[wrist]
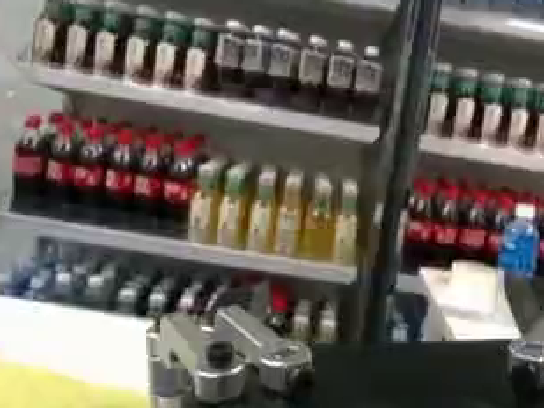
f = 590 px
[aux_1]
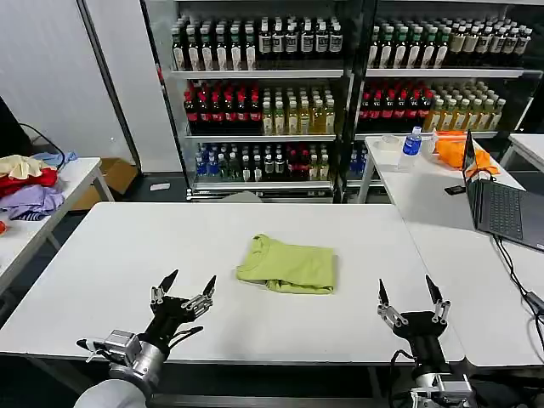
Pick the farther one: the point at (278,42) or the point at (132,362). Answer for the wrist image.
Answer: My answer is the point at (278,42).
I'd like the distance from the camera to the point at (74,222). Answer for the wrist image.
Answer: Maybe 151 centimeters.
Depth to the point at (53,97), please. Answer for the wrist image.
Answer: Its depth is about 170 centimeters.
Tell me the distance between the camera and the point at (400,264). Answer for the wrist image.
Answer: I'd say 139 centimeters.
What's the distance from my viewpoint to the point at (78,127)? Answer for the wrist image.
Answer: Close to 161 centimeters.
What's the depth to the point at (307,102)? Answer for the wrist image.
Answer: Estimated at 150 centimeters.
